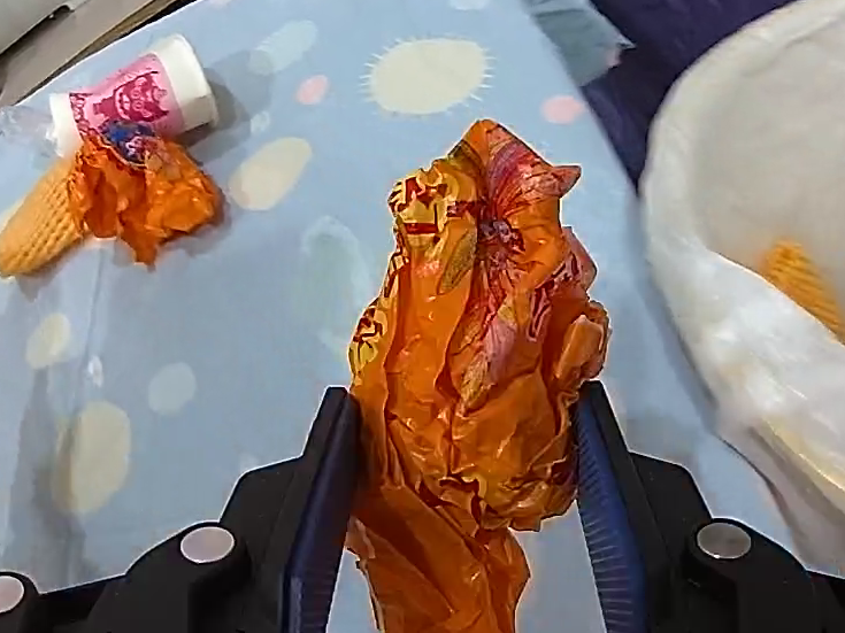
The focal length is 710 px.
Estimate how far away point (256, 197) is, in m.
0.335
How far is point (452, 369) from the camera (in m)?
0.102
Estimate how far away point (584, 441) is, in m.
0.100
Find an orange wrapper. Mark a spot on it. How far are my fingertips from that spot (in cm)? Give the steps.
Where the fingertips would meet: pixel (472, 429), depth: about 12.9 cm
Orange wrapper: pixel (483, 334), depth: about 10.3 cm
Ahead = object depth - fingertip depth = 10.3 - 12.9 = -2.6 cm
Right of the fingertips: about 0.1 cm
Down from the fingertips: about -2.2 cm
Total distance = sqrt(ahead^2 + right^2 + down^2) = sqrt((-2.6)^2 + 0.1^2 + (-2.2)^2) = 3.4 cm
